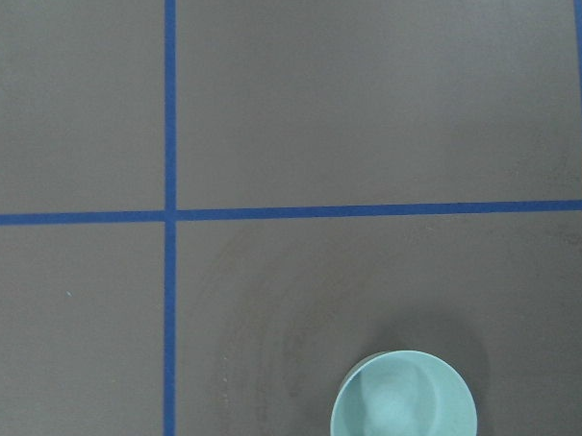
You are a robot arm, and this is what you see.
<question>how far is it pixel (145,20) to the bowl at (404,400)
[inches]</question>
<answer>Close to 16.6in.</answer>
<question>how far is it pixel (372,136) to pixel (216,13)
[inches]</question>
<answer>Close to 7.4in.</answer>
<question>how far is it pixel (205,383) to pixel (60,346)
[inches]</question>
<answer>Close to 5.1in.</answer>
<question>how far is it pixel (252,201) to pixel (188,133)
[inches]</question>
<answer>Close to 3.4in.</answer>
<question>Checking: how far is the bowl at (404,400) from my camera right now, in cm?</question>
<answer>Somewhere near 40.2cm.</answer>
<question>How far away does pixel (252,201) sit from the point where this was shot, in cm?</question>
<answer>About 41.0cm from the camera.</answer>
